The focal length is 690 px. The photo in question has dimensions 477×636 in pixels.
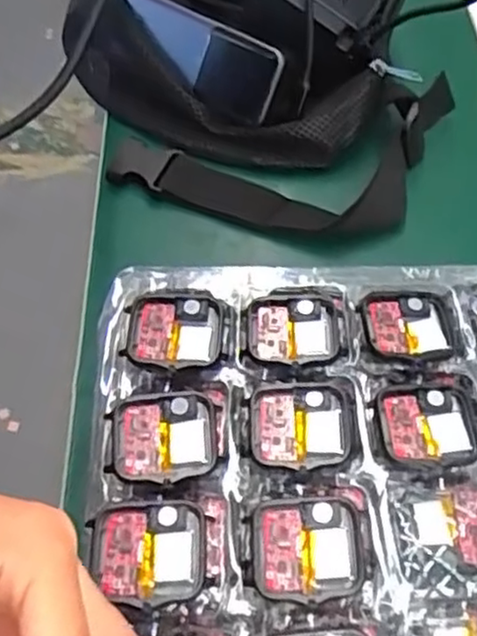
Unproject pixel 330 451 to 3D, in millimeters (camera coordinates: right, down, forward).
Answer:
(40, 57, 299)

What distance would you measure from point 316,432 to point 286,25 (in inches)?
11.31

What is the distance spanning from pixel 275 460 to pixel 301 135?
24.3 centimetres

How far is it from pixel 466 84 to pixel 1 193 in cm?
104.4

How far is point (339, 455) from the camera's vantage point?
298 mm

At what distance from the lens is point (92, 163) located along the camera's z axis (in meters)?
1.38

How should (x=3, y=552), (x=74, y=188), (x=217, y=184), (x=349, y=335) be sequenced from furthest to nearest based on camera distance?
(x=74, y=188), (x=217, y=184), (x=349, y=335), (x=3, y=552)

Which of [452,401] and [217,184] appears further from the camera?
[217,184]

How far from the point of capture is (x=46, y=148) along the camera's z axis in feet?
4.66

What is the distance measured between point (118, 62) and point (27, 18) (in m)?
1.17

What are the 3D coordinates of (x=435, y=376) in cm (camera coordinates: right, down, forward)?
(9.2, 2.7, 31.9)

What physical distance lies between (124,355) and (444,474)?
151mm

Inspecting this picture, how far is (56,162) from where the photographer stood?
4.551ft

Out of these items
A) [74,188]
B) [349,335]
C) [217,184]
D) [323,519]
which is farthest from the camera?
[74,188]

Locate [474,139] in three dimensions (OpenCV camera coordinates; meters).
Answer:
(0.191, -0.144, 0.540)

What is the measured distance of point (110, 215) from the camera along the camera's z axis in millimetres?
467

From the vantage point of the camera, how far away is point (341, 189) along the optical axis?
1.507 feet

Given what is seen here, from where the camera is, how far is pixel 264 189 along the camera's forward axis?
461mm

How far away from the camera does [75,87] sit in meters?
1.50

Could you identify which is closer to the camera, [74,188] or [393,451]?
[393,451]

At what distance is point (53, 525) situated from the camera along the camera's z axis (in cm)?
23.5

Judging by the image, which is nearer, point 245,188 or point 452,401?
point 452,401

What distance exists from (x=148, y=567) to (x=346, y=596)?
3.03 inches
